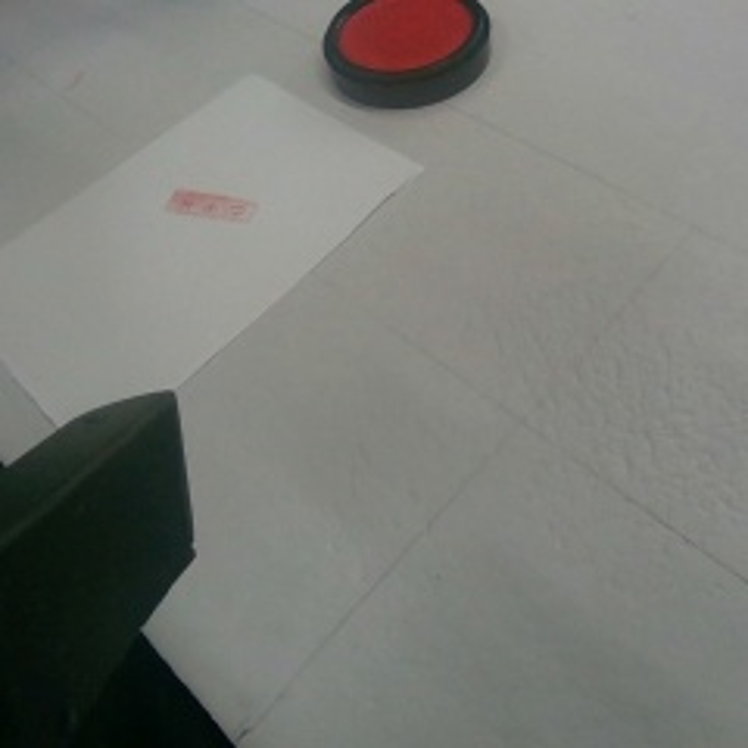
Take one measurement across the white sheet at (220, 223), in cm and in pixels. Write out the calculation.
True span: about 14.9 cm
Edges: (9, 373), (353, 130)
Span in pixels = sqrt((353 - 9)^2 + (373 - 130)^2) = 421 px
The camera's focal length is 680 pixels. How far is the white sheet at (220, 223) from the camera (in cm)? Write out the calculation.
Distance = focal length * true span / span in pixels = 680 * 14.9 / 421 = 24.1 cm
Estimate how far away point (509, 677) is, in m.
0.160
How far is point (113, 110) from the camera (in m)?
0.287
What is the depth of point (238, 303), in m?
0.226
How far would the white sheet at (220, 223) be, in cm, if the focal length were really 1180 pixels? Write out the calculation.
Distance = focal length * true span / span in pixels = 1180 * 14.9 / 421 = 41.8 cm
